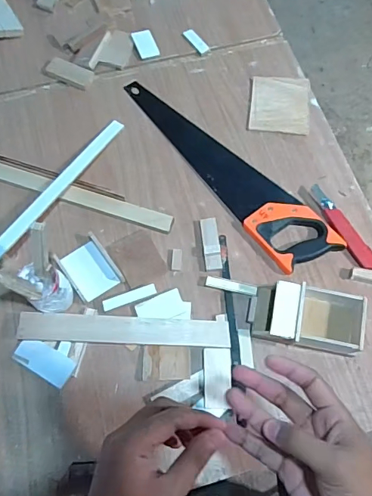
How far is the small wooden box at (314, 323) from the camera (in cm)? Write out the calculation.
Edges: (251, 304), (365, 328)
Actual size: about 18.1 cm
Size in pixels = sqrt((365 - 251)^2 + (328 - 304)^2) = 116 px
Focal length: about 430 px
Depth = focal length * actual size / size in pixels = 430 * 18.1 / 116 = 67.1 cm
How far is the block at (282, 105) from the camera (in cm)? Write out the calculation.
Edges: (249, 105), (309, 105)
Actual size: about 12.2 cm
Size in pixels = 309 - 249 = 60 px
Depth = focal length * actual size / size in pixels = 430 * 12.2 / 60 = 87.4 cm
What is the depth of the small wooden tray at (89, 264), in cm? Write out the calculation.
Edges: (75, 249), (105, 294)
Actual size: about 9.2 cm
Size in pixels = sqrt((105 - 75)^2 + (294 - 249)^2) = 54 px
Depth = focal length * actual size / size in pixels = 430 * 9.2 / 54 = 73.3 cm
